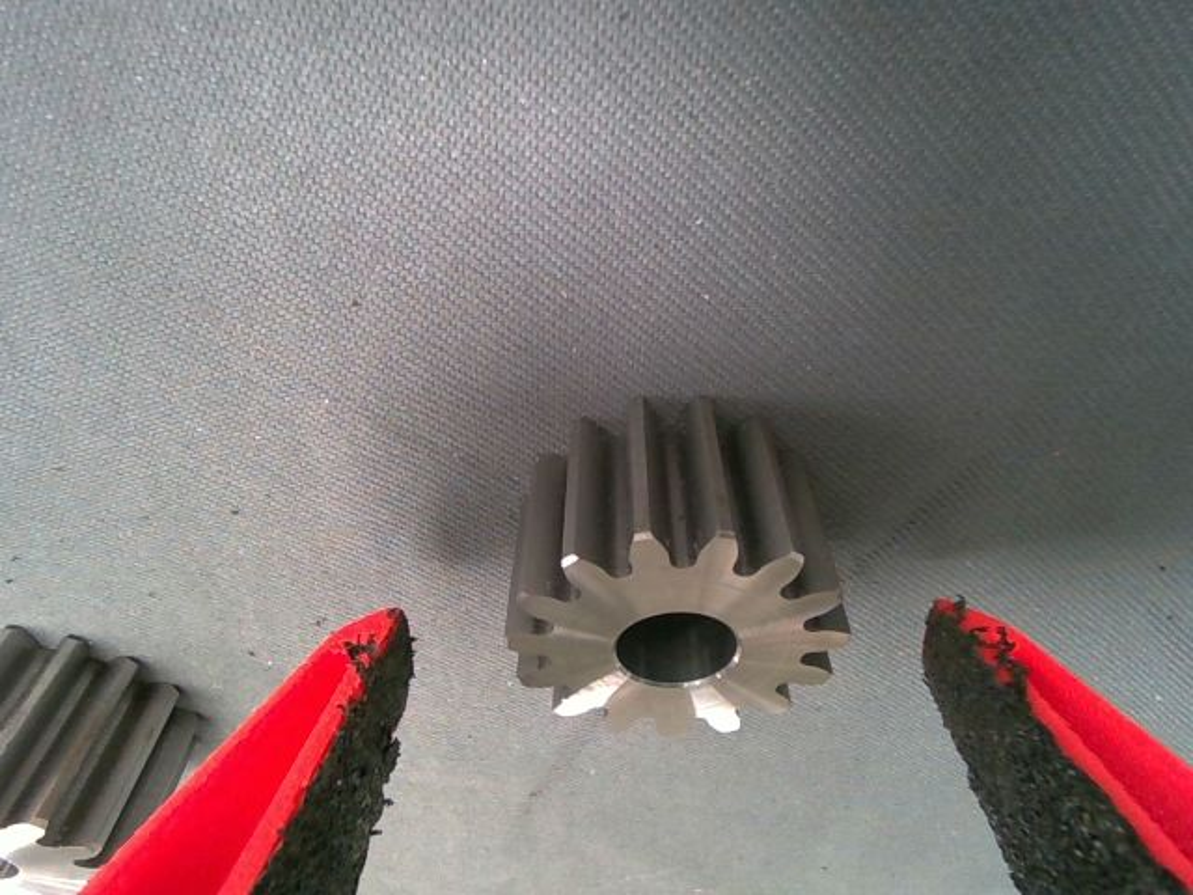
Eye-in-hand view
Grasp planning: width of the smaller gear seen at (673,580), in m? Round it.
0.04m.
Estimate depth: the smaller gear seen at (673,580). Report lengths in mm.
79mm.
